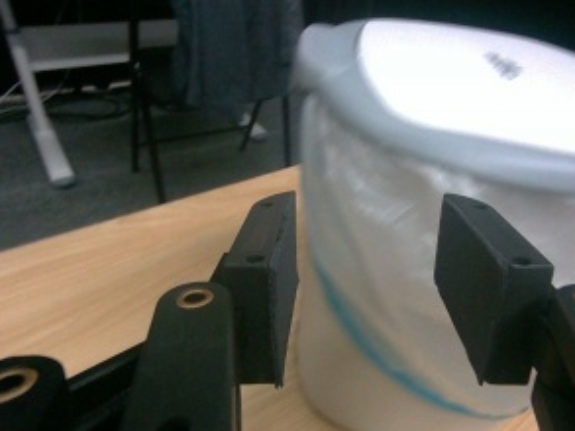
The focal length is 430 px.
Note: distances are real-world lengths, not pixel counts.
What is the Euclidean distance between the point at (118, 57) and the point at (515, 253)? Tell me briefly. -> It's about 6.1 feet.
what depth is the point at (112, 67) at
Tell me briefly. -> Depth: 6.6 feet.
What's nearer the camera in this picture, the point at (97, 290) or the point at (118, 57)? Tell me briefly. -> The point at (97, 290) is closer to the camera.
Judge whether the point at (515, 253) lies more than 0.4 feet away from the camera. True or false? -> False.
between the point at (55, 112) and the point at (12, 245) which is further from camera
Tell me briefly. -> The point at (55, 112), it's more distant.
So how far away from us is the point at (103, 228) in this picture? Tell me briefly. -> The depth is 1.5 feet.
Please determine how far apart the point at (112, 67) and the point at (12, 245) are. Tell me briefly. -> Estimated: 3.4 feet.
